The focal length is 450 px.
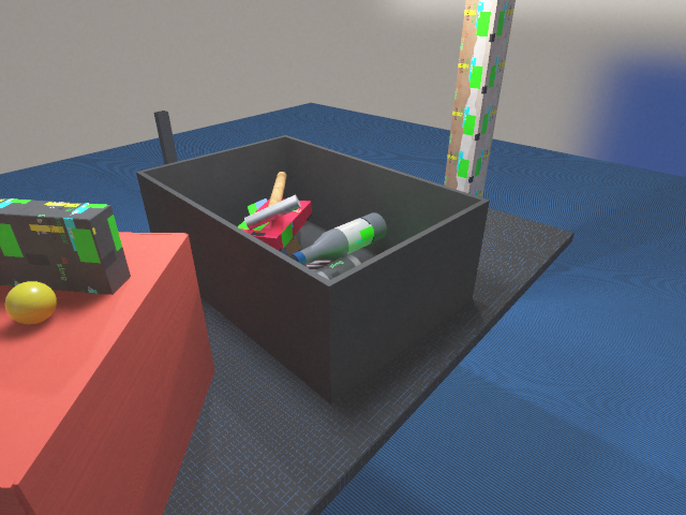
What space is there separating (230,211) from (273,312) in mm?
501

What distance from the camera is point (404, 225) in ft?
3.260

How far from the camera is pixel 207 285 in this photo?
0.898 meters

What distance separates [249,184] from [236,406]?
0.627 meters

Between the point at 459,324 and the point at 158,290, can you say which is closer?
the point at 158,290

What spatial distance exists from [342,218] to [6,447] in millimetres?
872

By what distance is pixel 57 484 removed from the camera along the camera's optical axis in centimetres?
35.5

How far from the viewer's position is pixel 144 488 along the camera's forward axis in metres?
0.505

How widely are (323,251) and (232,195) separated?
1.243 feet

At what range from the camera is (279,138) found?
3.864 feet

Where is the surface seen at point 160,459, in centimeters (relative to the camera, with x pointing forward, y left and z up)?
(54.7, 22.0, -24.3)

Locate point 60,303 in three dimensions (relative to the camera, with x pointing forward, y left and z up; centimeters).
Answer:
(49.3, 30.6, -4.9)

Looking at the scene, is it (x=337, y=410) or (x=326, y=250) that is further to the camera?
(x=326, y=250)

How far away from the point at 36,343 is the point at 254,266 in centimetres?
33.1

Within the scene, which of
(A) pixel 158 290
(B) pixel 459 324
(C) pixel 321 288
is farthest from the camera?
(B) pixel 459 324

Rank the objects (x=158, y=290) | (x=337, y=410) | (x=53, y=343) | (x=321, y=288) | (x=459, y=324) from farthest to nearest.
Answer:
(x=459, y=324) → (x=337, y=410) → (x=321, y=288) → (x=158, y=290) → (x=53, y=343)

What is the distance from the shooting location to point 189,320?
63.9 cm

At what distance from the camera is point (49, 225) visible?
469 mm

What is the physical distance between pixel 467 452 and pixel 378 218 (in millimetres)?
1161

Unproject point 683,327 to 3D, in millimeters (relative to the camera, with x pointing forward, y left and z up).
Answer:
(2329, -1742, -359)

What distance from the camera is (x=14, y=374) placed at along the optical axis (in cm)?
40.1

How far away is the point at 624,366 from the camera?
209.1 cm

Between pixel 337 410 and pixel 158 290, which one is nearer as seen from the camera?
pixel 158 290
